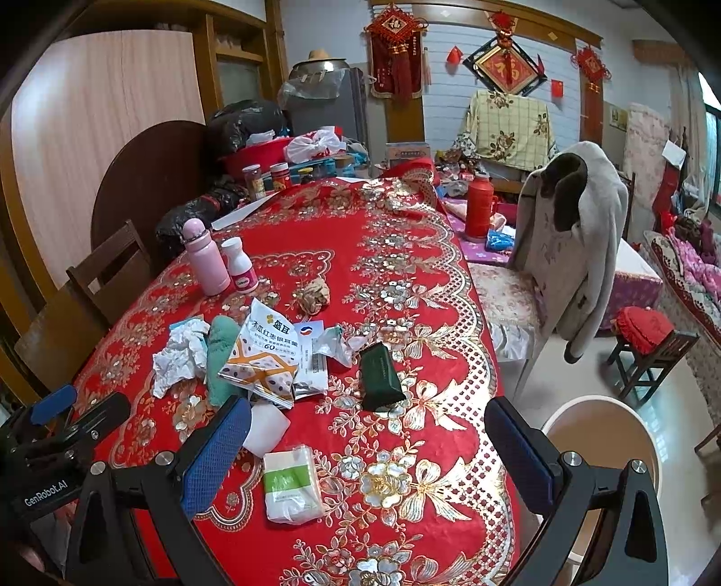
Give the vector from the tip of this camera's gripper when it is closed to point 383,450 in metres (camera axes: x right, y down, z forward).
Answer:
(0.021, 0.101, 0.144)

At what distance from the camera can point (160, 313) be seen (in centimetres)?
52.4

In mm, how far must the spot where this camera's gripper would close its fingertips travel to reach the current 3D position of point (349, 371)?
231

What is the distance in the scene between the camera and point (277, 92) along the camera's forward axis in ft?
5.115

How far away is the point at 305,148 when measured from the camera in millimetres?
1173

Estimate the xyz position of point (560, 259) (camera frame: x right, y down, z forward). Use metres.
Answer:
(0.596, -0.184, 0.666)

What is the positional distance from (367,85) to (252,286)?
2.569 meters

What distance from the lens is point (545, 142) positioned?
1889 millimetres

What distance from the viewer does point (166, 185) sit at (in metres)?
1.029

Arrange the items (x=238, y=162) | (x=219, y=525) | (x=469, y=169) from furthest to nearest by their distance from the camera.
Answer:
(x=469, y=169) > (x=238, y=162) > (x=219, y=525)

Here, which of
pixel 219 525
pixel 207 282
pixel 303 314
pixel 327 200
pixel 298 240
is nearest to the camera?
pixel 219 525

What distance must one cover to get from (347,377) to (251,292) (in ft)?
0.983

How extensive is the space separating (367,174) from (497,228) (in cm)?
68.3

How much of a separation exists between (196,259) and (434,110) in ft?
8.722

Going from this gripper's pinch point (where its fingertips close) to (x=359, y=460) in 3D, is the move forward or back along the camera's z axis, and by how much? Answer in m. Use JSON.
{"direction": "forward", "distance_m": 0.138}

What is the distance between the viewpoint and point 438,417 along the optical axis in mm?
296

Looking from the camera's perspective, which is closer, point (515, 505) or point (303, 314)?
point (515, 505)

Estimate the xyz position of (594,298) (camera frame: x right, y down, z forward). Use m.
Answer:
(0.602, -0.060, 0.535)

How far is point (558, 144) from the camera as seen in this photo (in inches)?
75.40

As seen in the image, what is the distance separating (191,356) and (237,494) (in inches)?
8.63

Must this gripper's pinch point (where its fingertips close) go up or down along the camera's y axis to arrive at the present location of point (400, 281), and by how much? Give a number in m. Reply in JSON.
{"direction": "up", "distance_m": 0.107}

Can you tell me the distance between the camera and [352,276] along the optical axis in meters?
0.527

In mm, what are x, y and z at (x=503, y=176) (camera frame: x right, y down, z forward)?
(1465, -1500, 2335)

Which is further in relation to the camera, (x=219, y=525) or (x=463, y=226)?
(x=463, y=226)

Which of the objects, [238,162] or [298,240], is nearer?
[298,240]

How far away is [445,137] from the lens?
2.201 metres

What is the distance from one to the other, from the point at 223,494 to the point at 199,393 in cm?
16.3
